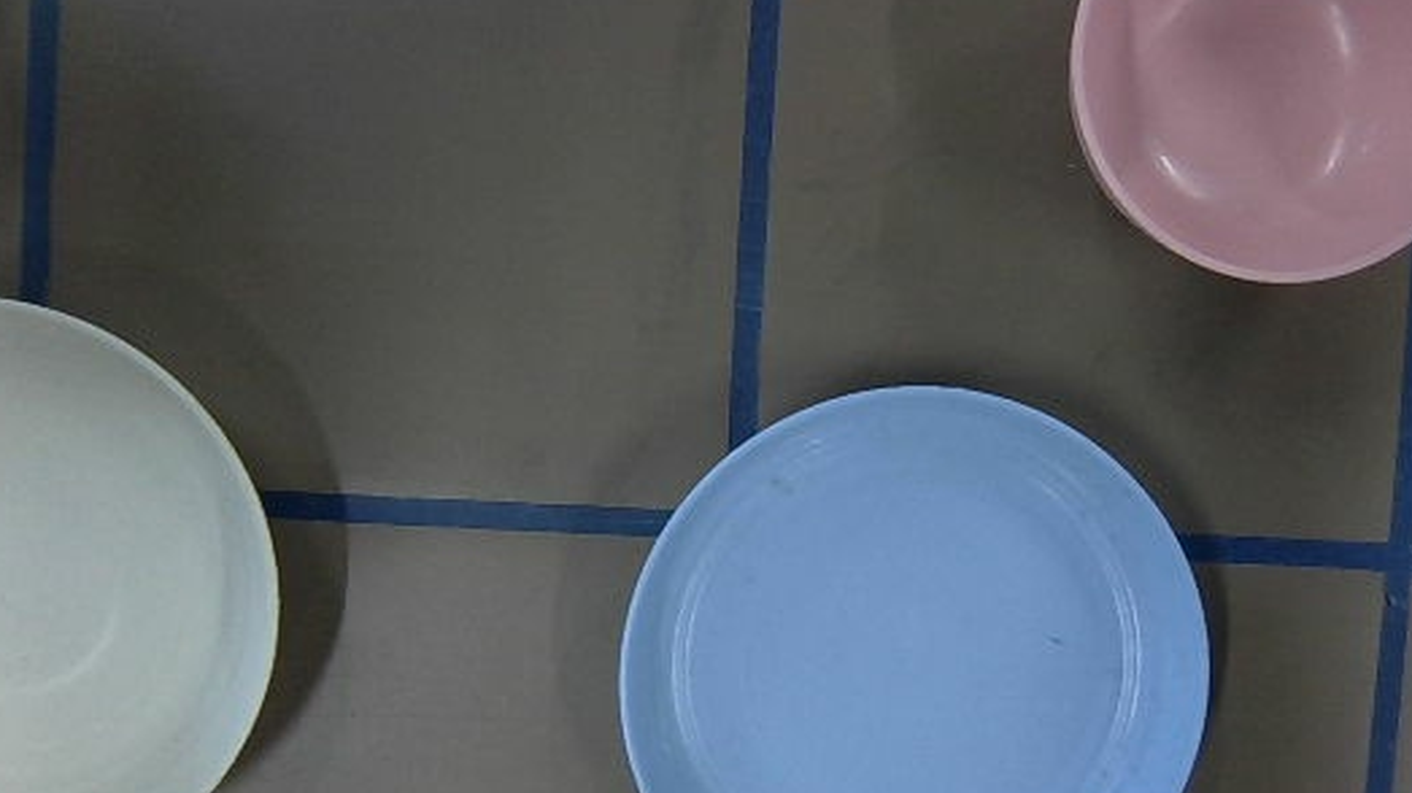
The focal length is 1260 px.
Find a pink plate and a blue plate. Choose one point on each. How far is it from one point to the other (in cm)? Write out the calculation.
Pink plate: at (1289, 52), depth ≈ 42.9 cm
Blue plate: at (919, 645), depth ≈ 44.8 cm
Difference in the image plane ≈ 24.1 cm
Depth difference = 44.8 − 42.9 = 1.9 cm
Total distance = √(difference in the image plane² + depth difference²) = √(24.1² + 1.9²) = 24.2 cm
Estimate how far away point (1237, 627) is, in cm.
45.4
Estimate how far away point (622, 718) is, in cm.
42.8
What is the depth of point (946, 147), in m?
0.44
